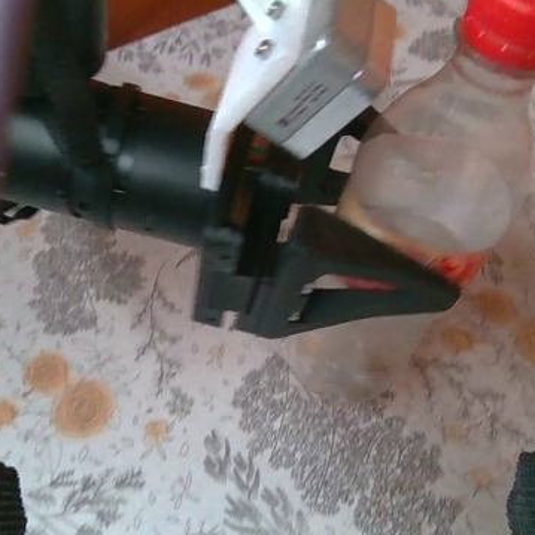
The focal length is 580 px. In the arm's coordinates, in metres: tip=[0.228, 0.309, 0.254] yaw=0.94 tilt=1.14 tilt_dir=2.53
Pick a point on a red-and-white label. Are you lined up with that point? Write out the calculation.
Red-and-white label: at (462, 267)
Going straight down, the gripper lands: below the image
Error right in the image ≈ 0.073 m
Error up in the image ≈ 0.108 m
Image right, in the arm's axes = (cos(yaw), sin(yaw)) = (cos(0.94), sin(0.94)) = (0.590, 0.808)
Image up, in the arm's axes = (-sin(yaw), cos(yaw)) = (-0.808, 0.590)
Move = error right × image right + error up × image up = 0.073 × (0.590, 0.808) + 0.108 × (-0.808, 0.590) = (-0.044, 0.123) m
Target = tip + move = (0.228, 0.309) + (-0.044, 0.123) = (0.184, 0.432) m
Distance to move = √((-0.044)² + 0.123²) = 0.131 m
Lined up (within 0.02 m)? 0.131 ≥ 0.02, so no
